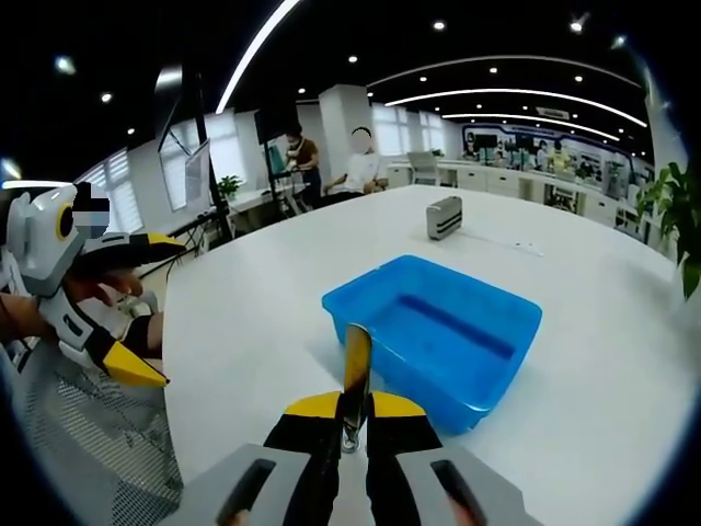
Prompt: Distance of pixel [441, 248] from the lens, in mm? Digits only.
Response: 397

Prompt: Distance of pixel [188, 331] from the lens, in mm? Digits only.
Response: 272

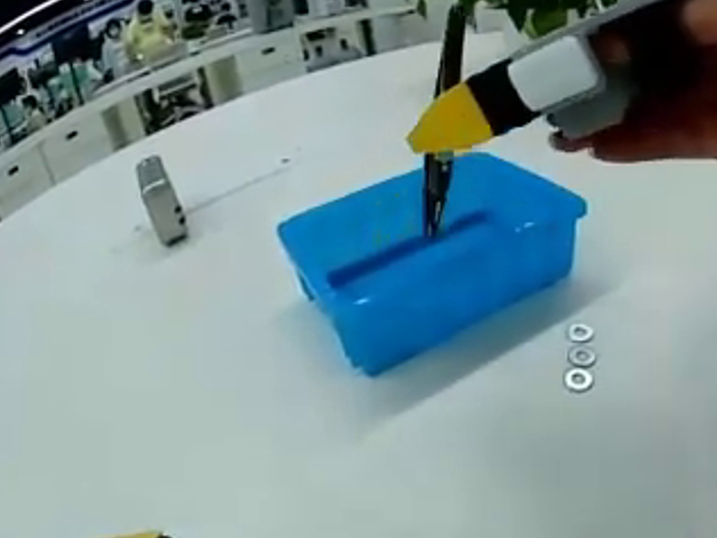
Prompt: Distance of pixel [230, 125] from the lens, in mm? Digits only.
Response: 816

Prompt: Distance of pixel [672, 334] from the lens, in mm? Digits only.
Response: 229

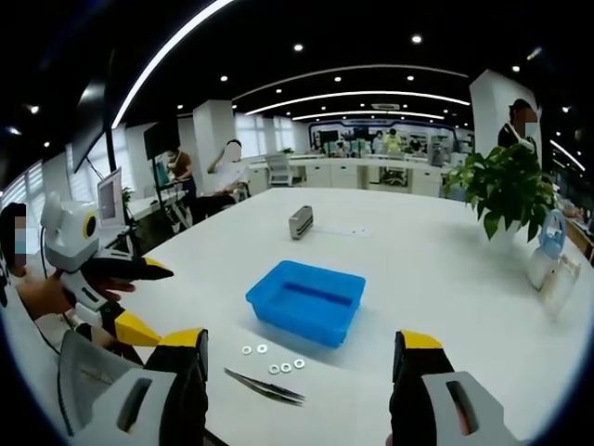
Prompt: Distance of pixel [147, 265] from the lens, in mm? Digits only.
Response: 208

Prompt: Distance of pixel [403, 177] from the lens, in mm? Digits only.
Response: 4406

